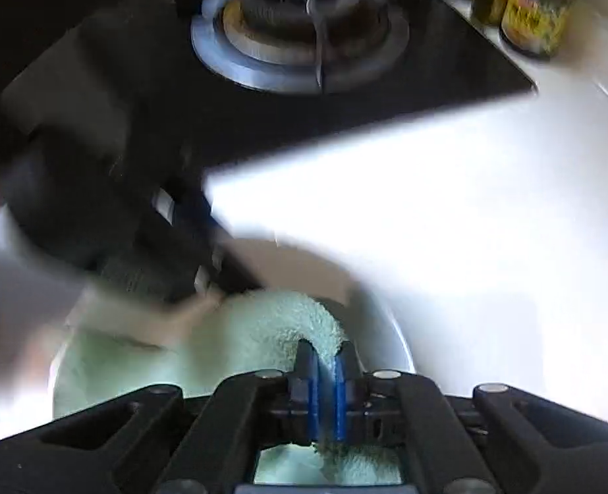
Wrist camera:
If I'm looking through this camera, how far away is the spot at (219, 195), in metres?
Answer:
~0.382 m
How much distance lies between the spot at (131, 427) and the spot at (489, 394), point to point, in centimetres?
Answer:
~6.4 cm
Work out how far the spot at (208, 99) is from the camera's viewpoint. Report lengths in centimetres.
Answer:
~42.8 cm
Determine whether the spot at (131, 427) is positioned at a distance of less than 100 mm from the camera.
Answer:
yes
